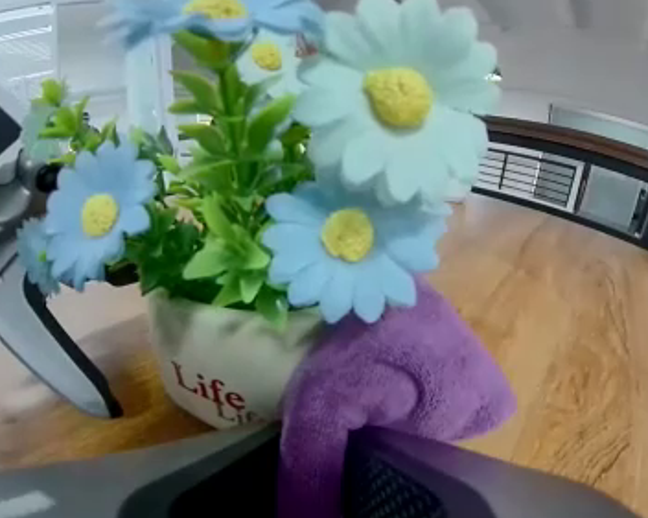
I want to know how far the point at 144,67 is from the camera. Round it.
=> Its depth is about 90 in.
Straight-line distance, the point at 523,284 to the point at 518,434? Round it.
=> I get 8 in.
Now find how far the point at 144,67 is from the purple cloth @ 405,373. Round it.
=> Close to 139 in.
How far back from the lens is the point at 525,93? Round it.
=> I'd say 161 in.
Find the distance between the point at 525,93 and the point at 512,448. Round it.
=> Best guess: 243 in.
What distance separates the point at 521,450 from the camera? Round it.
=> About 4 in from the camera.
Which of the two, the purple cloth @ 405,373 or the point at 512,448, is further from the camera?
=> The point at 512,448 is farther.
